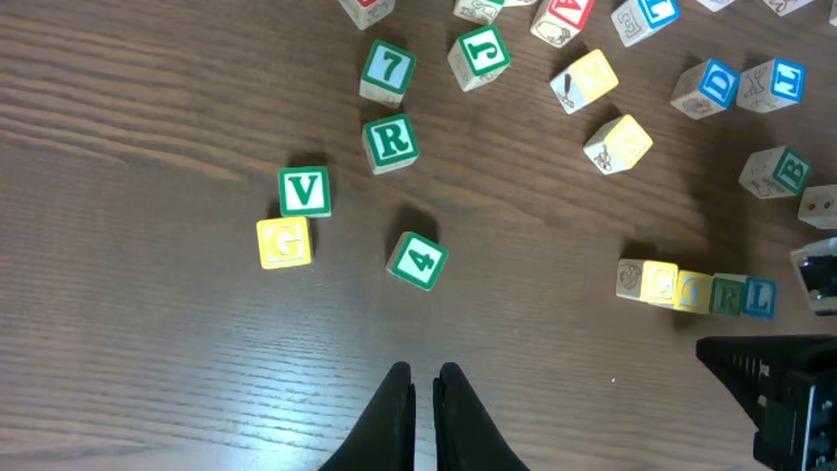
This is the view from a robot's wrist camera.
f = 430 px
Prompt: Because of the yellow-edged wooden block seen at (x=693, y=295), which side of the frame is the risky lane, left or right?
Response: Right.

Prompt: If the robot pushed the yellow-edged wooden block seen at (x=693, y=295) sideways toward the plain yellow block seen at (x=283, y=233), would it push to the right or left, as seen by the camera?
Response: Left.

